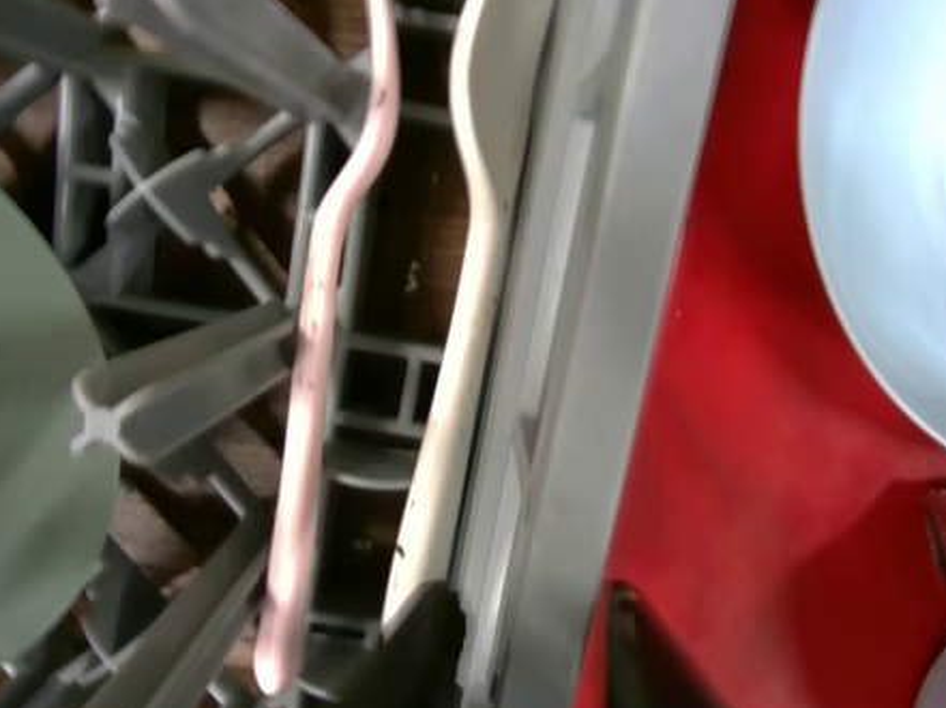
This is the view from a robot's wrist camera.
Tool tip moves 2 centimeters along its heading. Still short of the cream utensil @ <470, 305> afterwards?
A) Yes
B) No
A
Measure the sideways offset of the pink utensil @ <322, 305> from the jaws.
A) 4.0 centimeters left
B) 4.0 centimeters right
A
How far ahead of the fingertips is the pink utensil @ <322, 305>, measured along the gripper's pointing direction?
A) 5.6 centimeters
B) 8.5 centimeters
A
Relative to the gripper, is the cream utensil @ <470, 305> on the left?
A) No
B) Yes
B
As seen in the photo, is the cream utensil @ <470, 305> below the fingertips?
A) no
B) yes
A
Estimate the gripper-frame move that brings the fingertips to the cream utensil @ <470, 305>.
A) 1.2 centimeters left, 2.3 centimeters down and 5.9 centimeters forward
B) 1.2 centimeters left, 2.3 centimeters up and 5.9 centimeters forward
B
